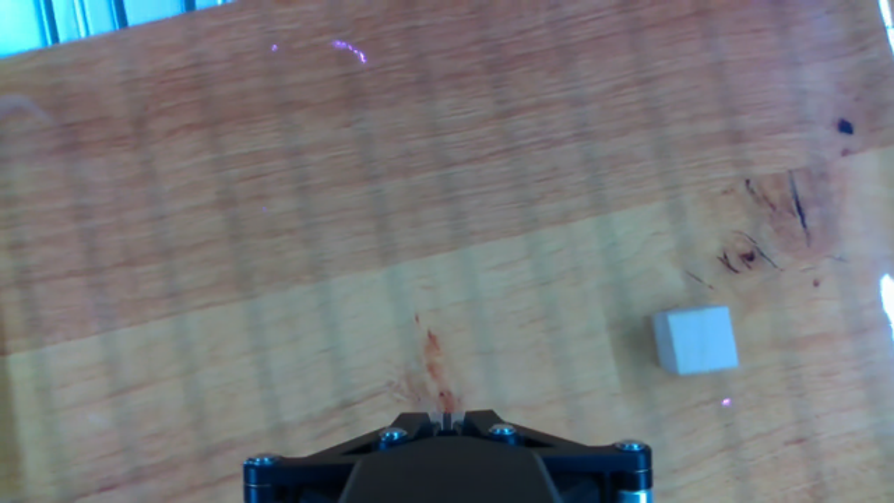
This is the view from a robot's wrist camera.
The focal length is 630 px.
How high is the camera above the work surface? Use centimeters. 34.1 centimetres
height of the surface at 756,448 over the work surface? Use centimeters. 0.0 centimetres
